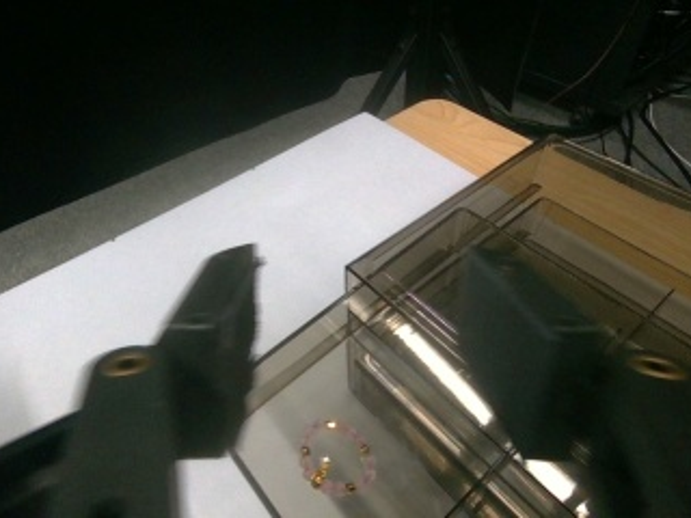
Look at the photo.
How far away from the viewer does the spot at pixel (402, 219) sit? Use centimeters. Round it. Leave out the unit. Answer: 35
I need the actual distance from the spot at pixel (657, 29) to the spot at pixel (266, 322), not the on-screen one. Use centimeters. Round it. Leave out the unit. Answer: 164
Which of the spot at pixel (625, 104) and the spot at pixel (266, 322) is the camera farther from? Answer: spot at pixel (625, 104)
Is the spot at pixel (510, 203) at less than 10 centimetres from the camera? Answer: No
If I'm looking through this camera, how far away is the spot at pixel (286, 229)? Use centimeters. Round it. Leave out the unit. Answer: 34
At what distance from the camera does the spot at pixel (344, 113) appear? Use centimeters. Round it. Leave out the unit. Answer: 154
Find the depth of the spot at pixel (657, 29). Use centimeters. Round it. Leave out the unit. Answer: 142
distance from the spot at pixel (510, 203) to the spot at pixel (625, 104)? Use centimeters. Round it. Leave out the unit. Answer: 147
